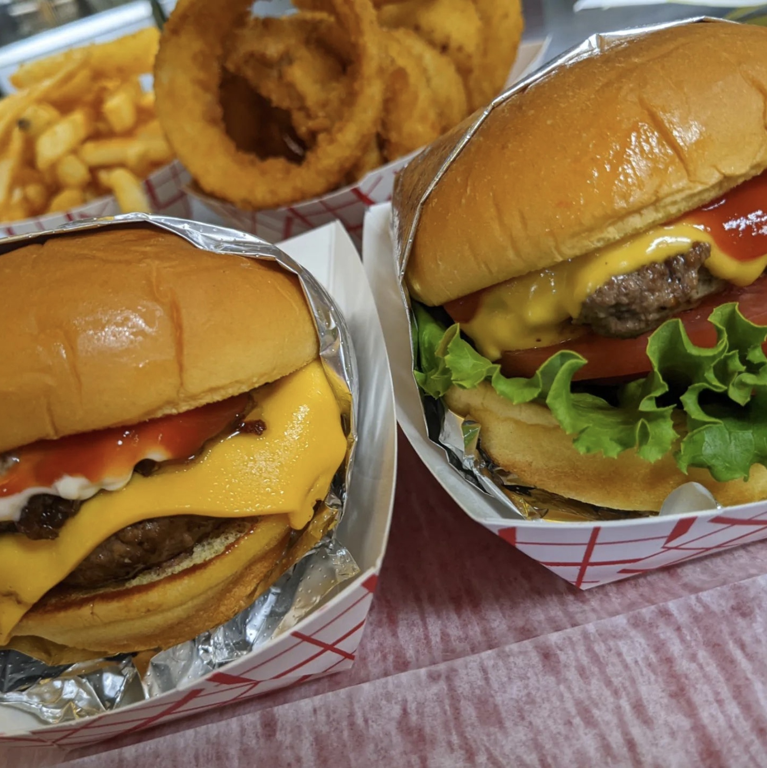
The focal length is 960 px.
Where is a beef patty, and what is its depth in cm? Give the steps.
Pixel: (142, 548)
Opposite edges: (62, 582), (223, 519)
Apparent size = √((223 - 62)² + (582 - 519)²) = 173 px
Physical size ≈ 4.4 cm
Distance = focal length · physical size / apparent size = 960 · 4.4 / 173 = 24.4 cm
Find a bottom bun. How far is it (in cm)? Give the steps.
Pixel: (159, 598)
Opposite edges: (9, 646), (286, 547)
Apparent size = √((286 - 9)² + (646 - 547)²) = 294 px
Physical size ≈ 7.6 cm
Distance = focal length · physical size / apparent size = 960 · 7.6 / 294 = 24.8 cm
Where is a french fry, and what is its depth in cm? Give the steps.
Pixel: (97, 59)
Opposite edges: (10, 78), (157, 47)
Apparent size = √((157 - 10)² + (78 - 47)²) = 150 px
Physical size ≈ 6.4 cm
Distance = focal length · physical size / apparent size = 960 · 6.4 / 150 = 41.0 cm
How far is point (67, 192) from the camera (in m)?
0.375
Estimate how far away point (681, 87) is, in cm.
23.5
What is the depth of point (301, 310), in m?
0.258
